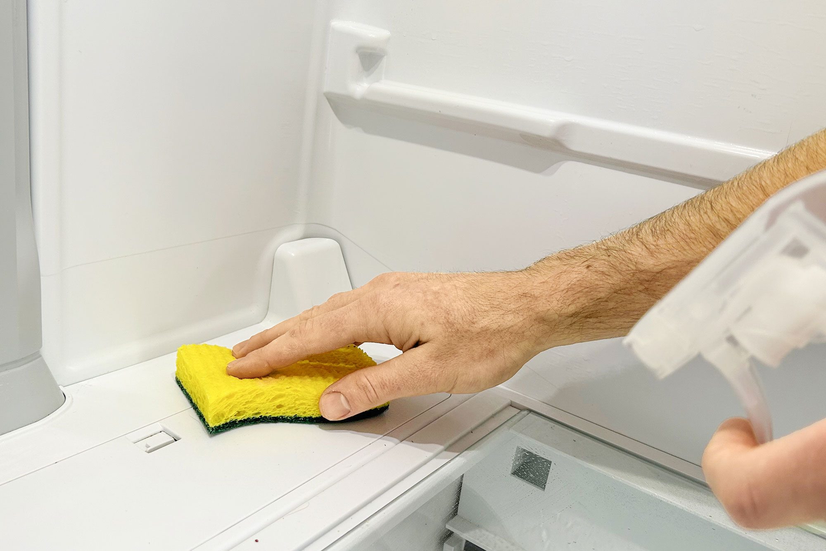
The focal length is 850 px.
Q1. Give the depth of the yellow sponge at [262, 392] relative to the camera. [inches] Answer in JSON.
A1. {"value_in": 17.6}

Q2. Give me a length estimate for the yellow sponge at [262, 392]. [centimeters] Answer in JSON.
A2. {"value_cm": 11.0}

